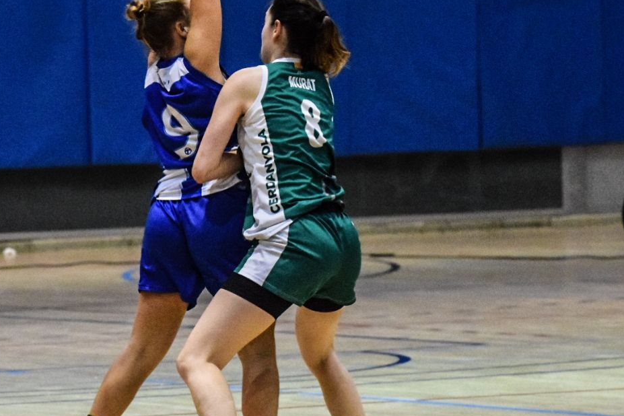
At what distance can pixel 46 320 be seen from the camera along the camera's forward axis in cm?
2491

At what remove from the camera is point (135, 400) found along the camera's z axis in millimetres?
16578

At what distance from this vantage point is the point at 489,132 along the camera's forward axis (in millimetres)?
42453

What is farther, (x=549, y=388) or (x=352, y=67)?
(x=352, y=67)

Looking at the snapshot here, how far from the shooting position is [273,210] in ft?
35.2

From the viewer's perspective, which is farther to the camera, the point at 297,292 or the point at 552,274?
the point at 552,274

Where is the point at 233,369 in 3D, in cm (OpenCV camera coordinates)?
(-45, 93, 1949)

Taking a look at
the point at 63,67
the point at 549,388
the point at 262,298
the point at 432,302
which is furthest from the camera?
the point at 63,67

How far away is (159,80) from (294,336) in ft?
38.0

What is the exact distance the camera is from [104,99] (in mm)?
39006

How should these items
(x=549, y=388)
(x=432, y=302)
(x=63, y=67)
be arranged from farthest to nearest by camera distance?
(x=63, y=67), (x=432, y=302), (x=549, y=388)

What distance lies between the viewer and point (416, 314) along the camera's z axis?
24.6m

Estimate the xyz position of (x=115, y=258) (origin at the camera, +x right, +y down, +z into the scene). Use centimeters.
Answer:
(-209, 53, 3604)

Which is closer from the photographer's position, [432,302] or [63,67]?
[432,302]

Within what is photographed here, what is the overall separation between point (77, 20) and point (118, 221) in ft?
9.15

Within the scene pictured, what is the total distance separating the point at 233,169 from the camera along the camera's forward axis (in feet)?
36.0

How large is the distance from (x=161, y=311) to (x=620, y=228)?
29742mm

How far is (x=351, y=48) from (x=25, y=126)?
4.35 metres

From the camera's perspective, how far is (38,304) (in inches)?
1071

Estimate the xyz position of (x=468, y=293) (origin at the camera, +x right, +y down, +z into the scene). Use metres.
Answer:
(1.26, 0.69, 27.30)

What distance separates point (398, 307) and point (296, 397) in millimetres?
8894

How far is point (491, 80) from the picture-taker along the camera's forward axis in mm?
42402

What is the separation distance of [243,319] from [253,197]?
446mm
